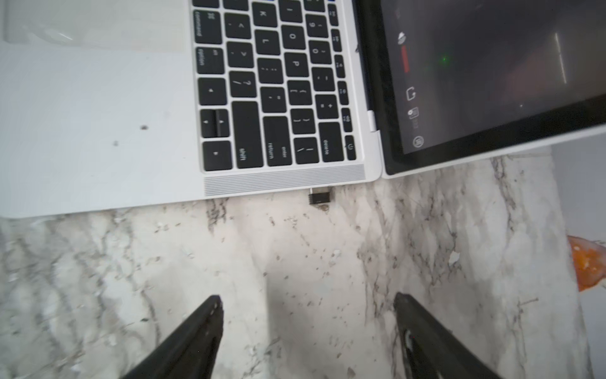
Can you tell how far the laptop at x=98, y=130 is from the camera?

4.5 in

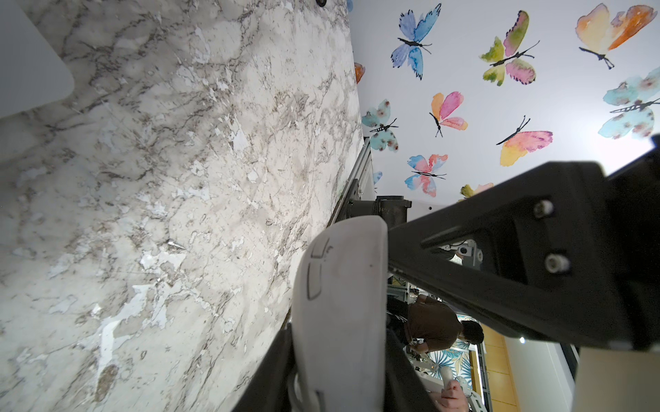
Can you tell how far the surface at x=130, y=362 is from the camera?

5.8 in

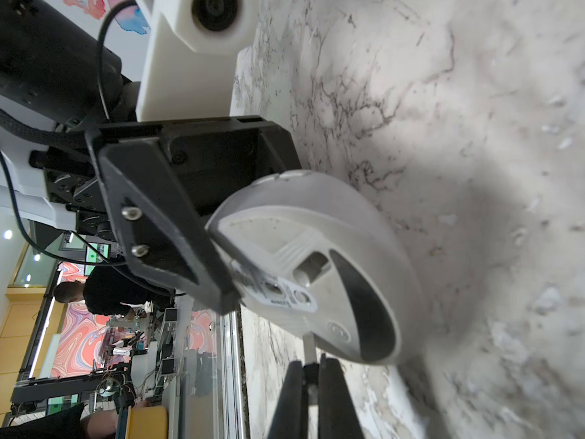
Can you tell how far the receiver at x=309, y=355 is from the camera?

3.6 in

